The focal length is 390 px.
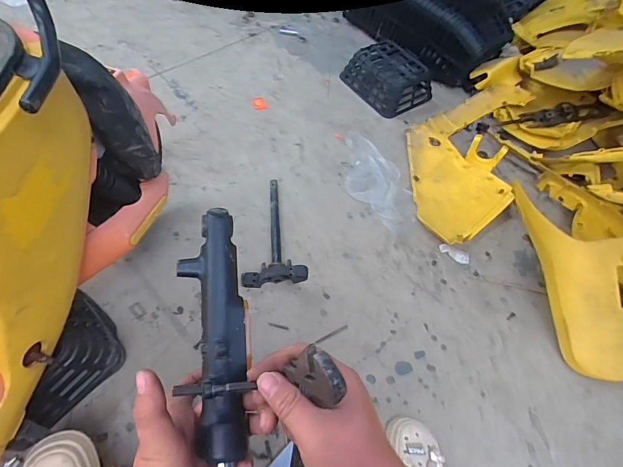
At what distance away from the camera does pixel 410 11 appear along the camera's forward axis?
161.0 centimetres

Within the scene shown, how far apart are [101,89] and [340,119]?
3.341 ft

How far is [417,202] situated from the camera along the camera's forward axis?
124.2 centimetres

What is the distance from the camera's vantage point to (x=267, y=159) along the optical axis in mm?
1287

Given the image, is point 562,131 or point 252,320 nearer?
point 252,320

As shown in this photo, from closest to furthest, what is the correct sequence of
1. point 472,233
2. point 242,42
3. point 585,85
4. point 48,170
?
point 48,170
point 472,233
point 585,85
point 242,42

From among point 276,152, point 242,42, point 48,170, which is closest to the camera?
point 48,170

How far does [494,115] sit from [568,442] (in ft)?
3.682

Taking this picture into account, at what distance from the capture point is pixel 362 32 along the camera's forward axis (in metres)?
1.817

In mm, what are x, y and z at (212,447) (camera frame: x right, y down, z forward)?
(-81, 175, 311)

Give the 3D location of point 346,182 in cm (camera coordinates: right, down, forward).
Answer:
(10.9, -16.6, 125.7)

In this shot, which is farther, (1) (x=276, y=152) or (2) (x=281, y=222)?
(1) (x=276, y=152)

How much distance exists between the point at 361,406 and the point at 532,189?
1315 millimetres

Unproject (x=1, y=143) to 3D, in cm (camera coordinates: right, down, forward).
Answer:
(-34.2, -9.9, 40.6)

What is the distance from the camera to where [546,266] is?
3.376ft

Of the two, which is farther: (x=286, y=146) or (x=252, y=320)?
(x=286, y=146)

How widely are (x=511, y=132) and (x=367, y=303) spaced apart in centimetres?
97.4

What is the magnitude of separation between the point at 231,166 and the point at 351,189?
1.315ft

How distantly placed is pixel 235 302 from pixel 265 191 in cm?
87.1

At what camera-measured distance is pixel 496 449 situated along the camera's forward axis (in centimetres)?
87.8

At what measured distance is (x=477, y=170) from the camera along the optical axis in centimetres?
130.4

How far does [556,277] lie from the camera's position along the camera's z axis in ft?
3.281

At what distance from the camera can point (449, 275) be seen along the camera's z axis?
3.658 feet
